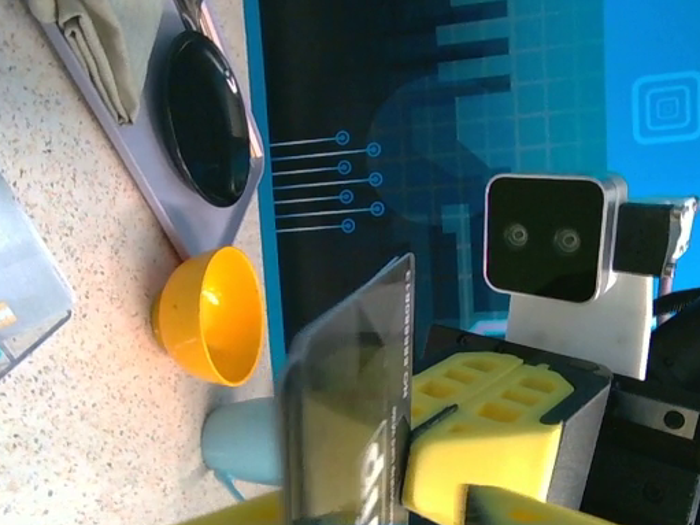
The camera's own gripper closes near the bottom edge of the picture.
Quick one: gripper-relative move to the dark credit card at (347,453), all three components? Round it.
1 cm left; 2 cm up; 1 cm back
